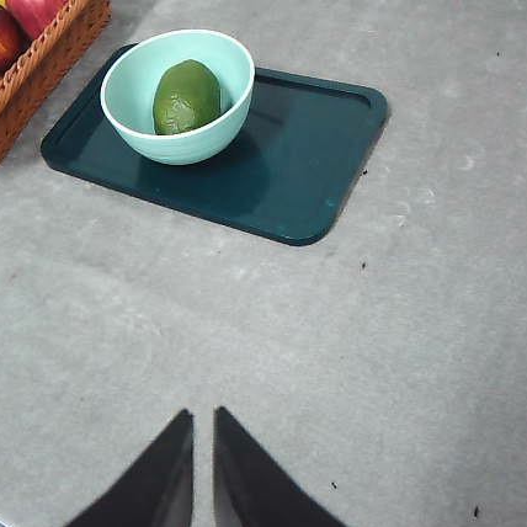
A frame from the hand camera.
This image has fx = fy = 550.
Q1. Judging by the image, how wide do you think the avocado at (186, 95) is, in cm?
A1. Approximately 5.1 cm.

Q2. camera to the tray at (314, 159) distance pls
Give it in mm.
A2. Estimated at 442 mm.

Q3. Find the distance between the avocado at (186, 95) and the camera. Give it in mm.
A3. About 424 mm from the camera.

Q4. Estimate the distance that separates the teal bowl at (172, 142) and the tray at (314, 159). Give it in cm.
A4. My estimate is 11.6 cm.

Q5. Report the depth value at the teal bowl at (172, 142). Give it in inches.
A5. Close to 16.0 in.

